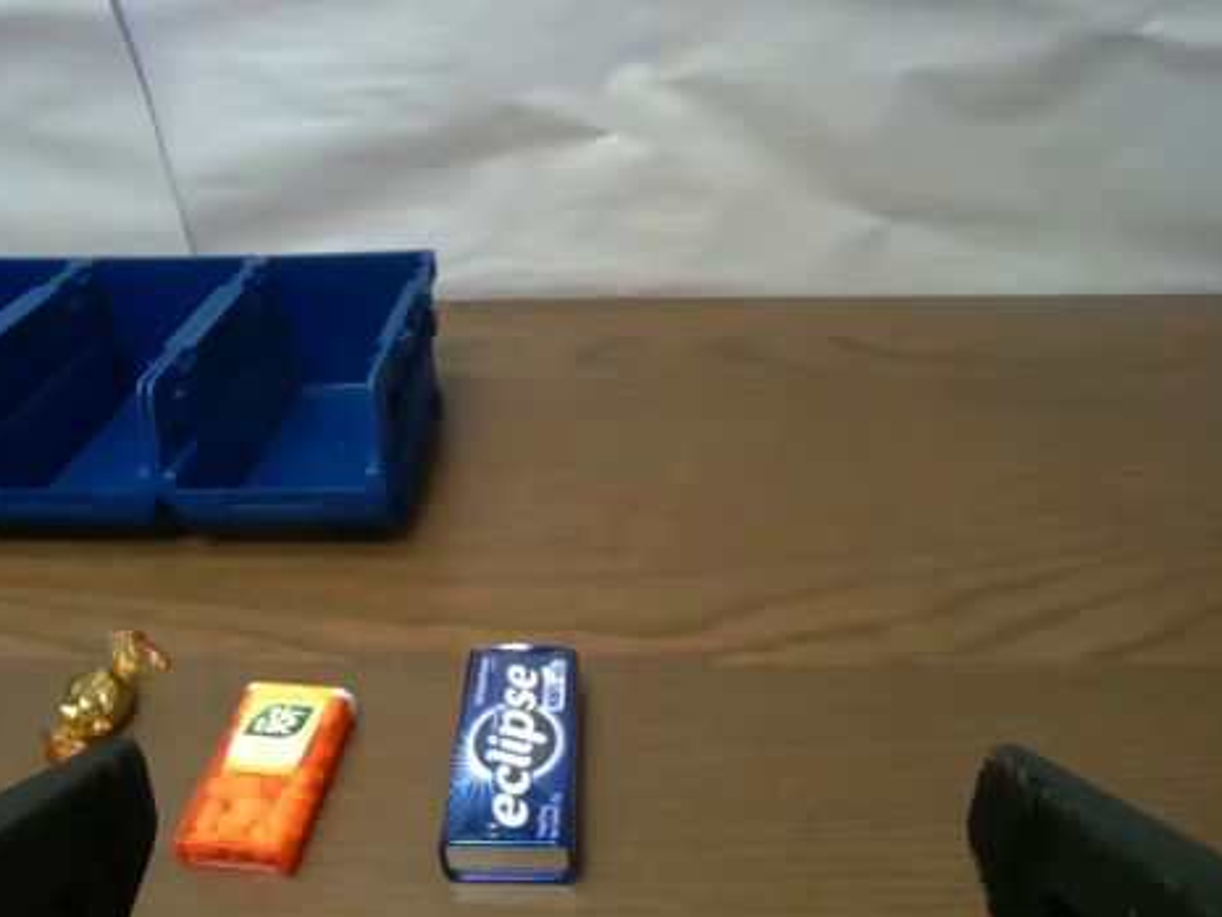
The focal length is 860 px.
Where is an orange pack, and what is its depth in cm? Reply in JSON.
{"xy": [250, 813], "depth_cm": 26.4}
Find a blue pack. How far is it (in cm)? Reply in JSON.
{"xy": [508, 828], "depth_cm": 25.0}
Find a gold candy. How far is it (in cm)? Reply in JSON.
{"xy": [98, 697], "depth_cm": 30.8}
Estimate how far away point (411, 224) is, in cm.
58.1
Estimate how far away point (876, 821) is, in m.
0.273
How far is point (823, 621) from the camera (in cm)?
34.6
